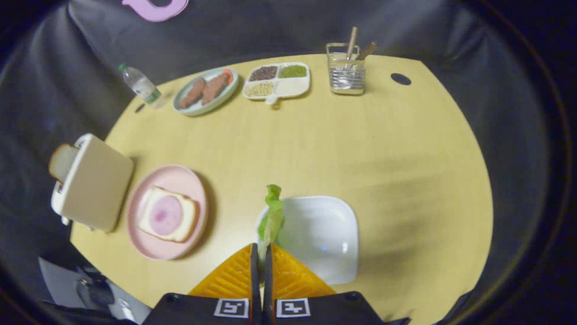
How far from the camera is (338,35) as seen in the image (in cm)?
50.8

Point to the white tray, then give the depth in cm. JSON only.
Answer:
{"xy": [326, 235], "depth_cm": 24.8}

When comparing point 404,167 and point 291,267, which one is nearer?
point 291,267

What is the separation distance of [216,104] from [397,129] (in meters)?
0.41

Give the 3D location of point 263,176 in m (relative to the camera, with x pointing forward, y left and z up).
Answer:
(0.328, 0.042, -0.026)

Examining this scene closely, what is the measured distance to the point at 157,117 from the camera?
505mm

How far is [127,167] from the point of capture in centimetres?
37.4

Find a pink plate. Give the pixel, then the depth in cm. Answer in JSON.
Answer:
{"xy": [148, 240], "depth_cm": 27.2}

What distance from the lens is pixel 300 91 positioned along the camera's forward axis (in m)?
0.41

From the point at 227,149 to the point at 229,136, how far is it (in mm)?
38

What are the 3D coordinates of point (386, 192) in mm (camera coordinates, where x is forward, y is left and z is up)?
(274, -154, -50)

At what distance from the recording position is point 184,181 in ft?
1.09

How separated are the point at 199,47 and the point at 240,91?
1.271 ft

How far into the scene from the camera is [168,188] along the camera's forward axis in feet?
1.09

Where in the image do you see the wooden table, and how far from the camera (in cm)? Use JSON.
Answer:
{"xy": [356, 146], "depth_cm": 32.8}

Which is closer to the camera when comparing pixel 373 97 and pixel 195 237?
pixel 195 237

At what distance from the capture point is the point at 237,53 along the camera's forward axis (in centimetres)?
62.3

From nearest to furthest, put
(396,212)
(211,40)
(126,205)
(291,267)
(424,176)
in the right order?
(291,267)
(396,212)
(424,176)
(126,205)
(211,40)

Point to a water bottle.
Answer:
(142,85)

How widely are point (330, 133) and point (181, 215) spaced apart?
313 mm

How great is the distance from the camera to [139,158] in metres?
0.42

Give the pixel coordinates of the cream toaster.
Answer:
(91, 181)
